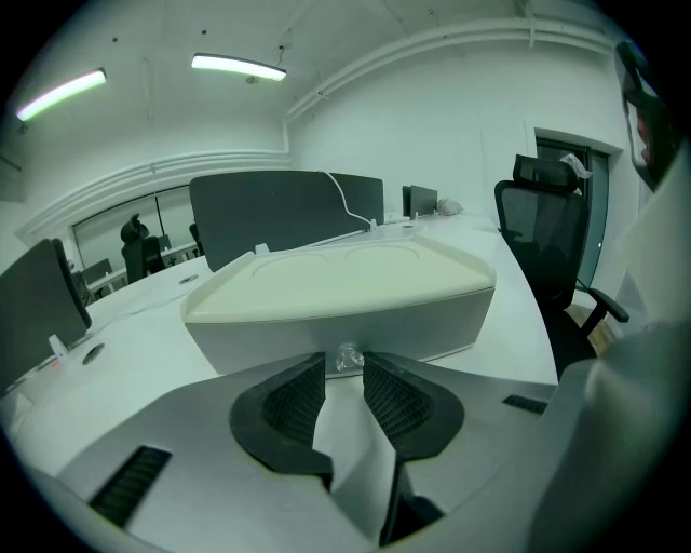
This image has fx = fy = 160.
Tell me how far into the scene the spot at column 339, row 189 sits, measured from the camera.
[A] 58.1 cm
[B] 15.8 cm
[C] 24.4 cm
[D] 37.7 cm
[A]
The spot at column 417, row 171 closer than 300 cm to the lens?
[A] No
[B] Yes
[B]
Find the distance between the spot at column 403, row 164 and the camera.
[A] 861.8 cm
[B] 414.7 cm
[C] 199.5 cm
[C]
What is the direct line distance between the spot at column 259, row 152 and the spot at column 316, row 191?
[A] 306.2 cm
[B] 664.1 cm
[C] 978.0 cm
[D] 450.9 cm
[A]
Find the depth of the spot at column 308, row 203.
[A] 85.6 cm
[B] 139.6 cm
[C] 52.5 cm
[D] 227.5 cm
[C]
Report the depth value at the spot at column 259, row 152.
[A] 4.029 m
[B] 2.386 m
[B]
